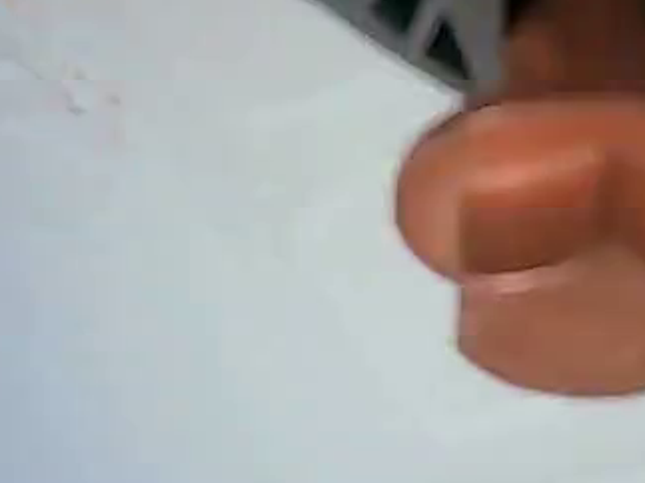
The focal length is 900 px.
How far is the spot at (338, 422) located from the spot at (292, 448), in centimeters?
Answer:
About 1.5 centimeters.
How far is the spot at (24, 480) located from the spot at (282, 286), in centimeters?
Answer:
About 8.7 centimeters.
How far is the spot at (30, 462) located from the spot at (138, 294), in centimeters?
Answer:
About 5.5 centimeters.
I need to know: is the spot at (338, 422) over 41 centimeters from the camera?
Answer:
No
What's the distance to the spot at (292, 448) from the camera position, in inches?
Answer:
Somewhere near 9.4 inches.
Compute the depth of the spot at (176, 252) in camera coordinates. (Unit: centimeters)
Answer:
The depth is 22.7 centimeters.
